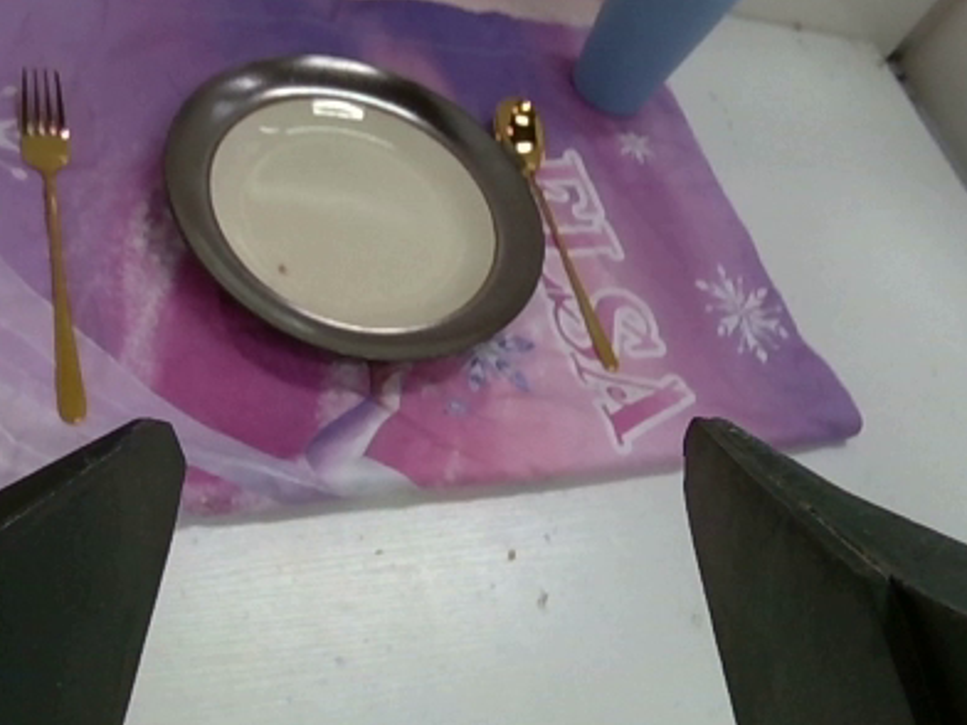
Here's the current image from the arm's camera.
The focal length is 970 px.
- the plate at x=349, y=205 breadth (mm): 218
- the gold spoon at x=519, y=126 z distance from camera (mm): 649
